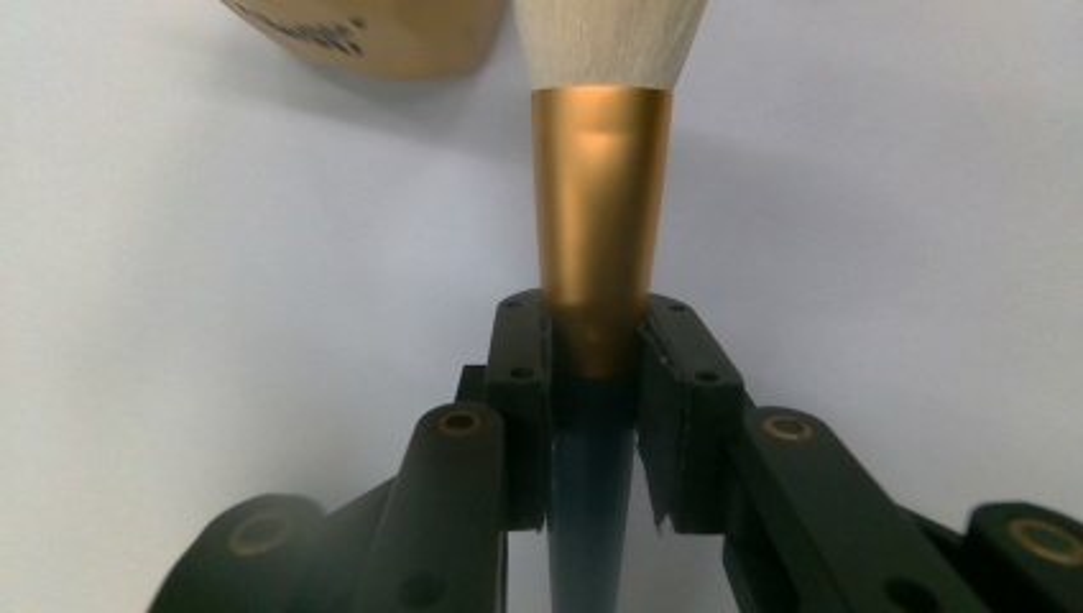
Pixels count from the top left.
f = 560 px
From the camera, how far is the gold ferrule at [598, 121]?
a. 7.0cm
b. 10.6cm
a
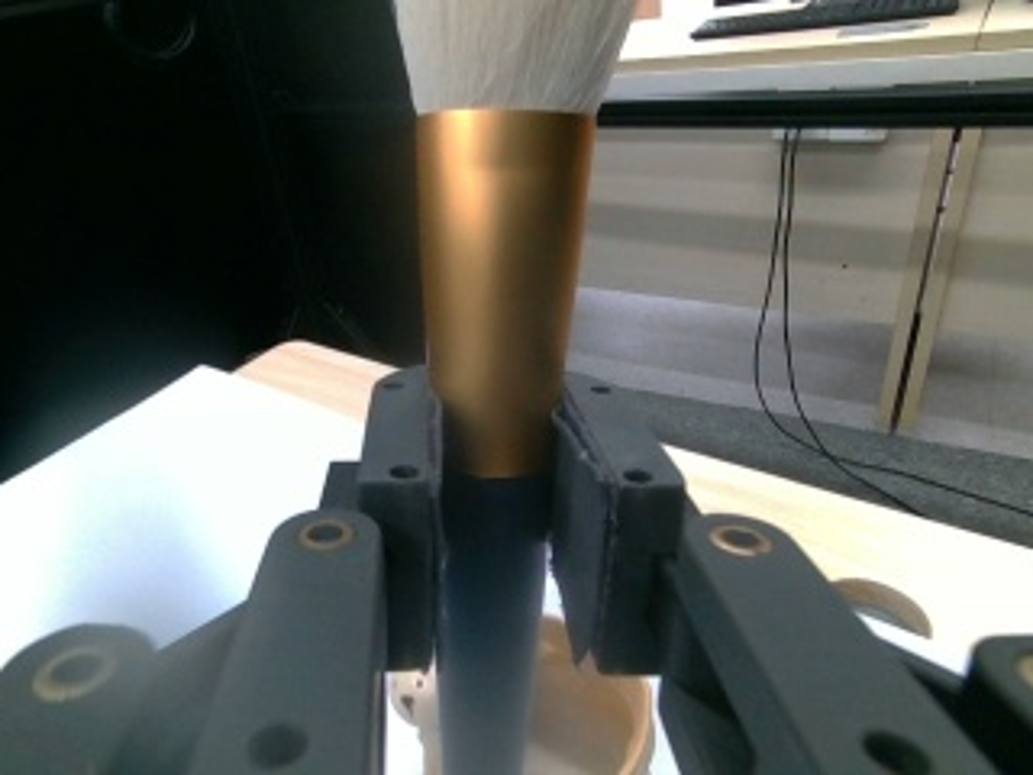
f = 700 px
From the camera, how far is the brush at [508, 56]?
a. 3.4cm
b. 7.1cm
b
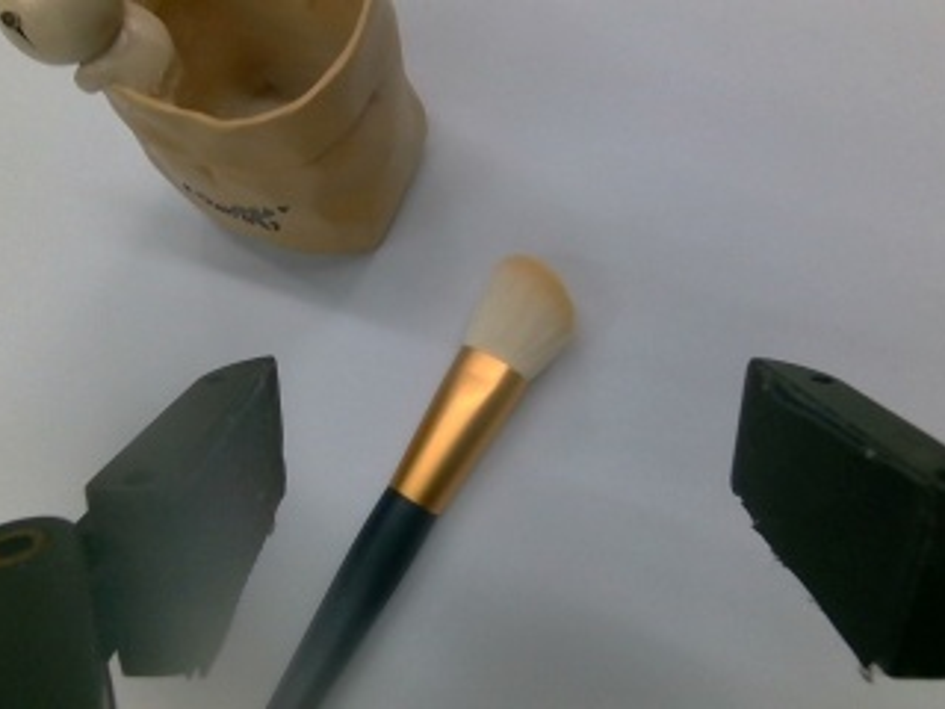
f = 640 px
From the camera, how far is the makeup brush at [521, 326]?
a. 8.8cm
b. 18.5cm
b
